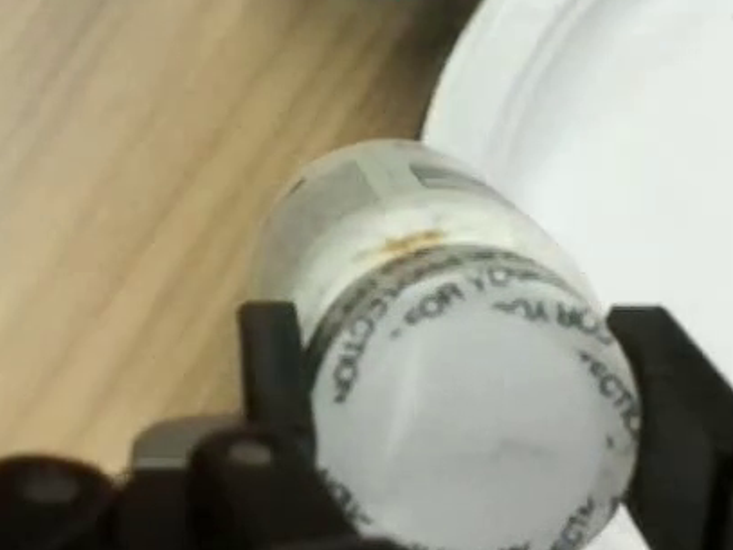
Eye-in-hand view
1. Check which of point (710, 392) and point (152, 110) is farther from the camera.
Looks like point (152, 110).
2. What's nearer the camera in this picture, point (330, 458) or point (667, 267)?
Point (330, 458) is closer.
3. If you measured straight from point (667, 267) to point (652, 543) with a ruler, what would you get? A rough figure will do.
approx 182 millimeters
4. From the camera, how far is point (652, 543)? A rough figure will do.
It's roughly 157 millimeters from the lens.
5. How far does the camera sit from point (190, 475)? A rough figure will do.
It's 124 millimeters away.
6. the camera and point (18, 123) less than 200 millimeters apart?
no
